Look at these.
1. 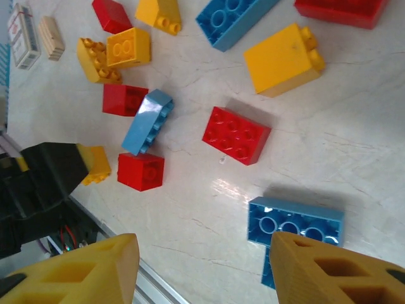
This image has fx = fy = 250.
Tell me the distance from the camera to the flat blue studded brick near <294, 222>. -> ~17.4 cm
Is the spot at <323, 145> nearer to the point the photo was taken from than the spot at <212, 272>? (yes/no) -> yes
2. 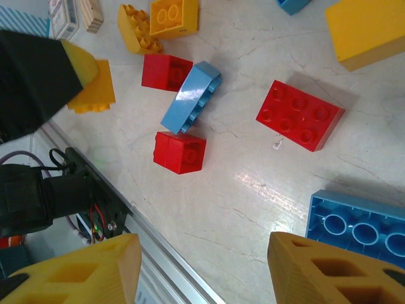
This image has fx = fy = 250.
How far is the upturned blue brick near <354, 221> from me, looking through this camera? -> ~14.8 cm
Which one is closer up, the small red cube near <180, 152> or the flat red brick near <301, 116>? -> the flat red brick
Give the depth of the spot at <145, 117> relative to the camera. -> ~30.4 cm
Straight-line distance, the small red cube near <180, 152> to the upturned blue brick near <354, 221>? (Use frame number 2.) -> ~14.1 cm
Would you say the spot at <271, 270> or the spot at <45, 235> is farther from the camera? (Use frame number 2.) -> the spot at <45, 235>
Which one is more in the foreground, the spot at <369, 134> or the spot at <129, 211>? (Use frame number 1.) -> the spot at <369, 134>
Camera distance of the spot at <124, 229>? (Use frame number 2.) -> ~35.8 cm
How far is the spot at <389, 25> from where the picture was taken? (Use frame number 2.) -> ~12.1 cm
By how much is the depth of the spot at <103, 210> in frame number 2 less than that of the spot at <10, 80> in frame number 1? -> 12.5 cm
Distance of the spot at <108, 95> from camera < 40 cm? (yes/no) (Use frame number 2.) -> yes
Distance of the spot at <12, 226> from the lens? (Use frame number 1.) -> ~33.3 cm
